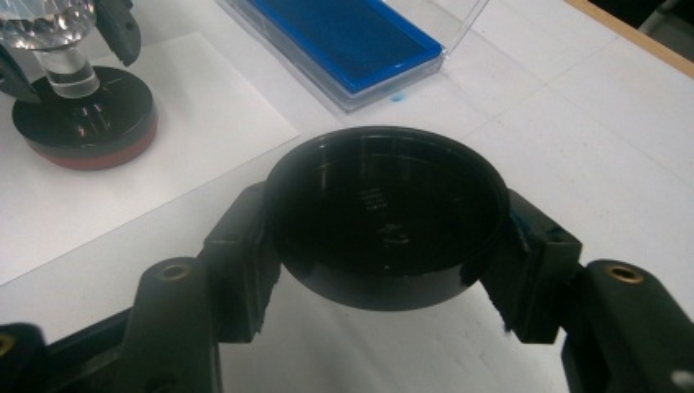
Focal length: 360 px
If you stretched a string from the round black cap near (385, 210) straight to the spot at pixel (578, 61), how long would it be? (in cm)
about 28.6 cm
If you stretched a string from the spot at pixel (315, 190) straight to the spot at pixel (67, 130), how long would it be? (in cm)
about 11.1 cm
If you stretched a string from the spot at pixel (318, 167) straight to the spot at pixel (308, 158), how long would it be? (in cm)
about 0.5 cm
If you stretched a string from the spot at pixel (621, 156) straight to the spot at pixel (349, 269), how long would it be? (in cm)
about 24.2 cm
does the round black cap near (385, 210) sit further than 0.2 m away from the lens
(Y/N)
N
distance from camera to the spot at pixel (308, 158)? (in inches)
about 4.0 in
